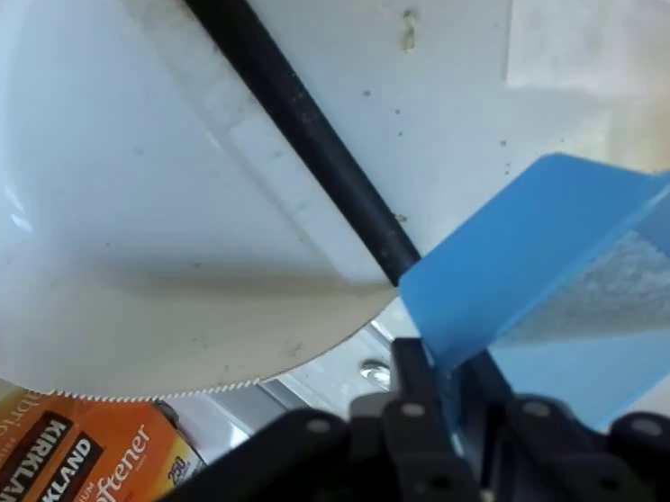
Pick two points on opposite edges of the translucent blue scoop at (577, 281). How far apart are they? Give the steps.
Real span ≈ 6.3 cm
Edges: (502, 190), (660, 381)
Apparent span = √((660 - 502)² + (381 - 190)²) = 248 px
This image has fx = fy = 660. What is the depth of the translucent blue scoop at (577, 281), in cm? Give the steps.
Distance = focal length · real span / apparent span = 660 · 6.3 / 248 = 16.8 cm
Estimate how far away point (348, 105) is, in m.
0.265
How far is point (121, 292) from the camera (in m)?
0.369
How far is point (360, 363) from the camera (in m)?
0.393
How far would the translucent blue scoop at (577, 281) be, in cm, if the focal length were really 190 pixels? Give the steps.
Distance = focal length · real span / apparent span = 190 · 6.3 / 248 = 4.8 cm
